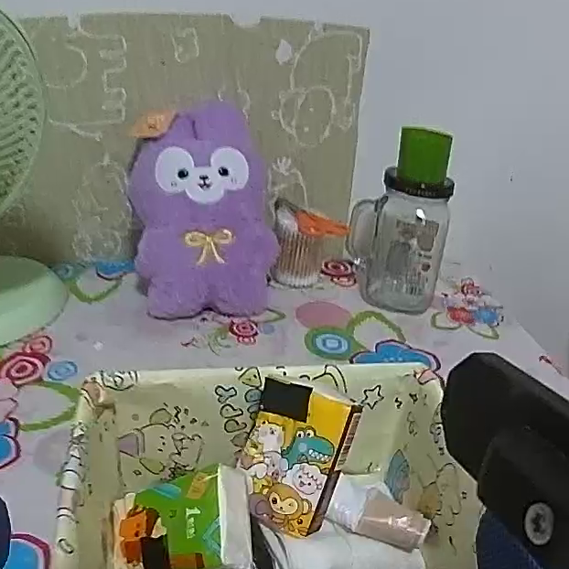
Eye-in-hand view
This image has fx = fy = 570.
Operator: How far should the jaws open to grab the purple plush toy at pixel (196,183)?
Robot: 12.0 cm
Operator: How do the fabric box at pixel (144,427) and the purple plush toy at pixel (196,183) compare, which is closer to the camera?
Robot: the fabric box
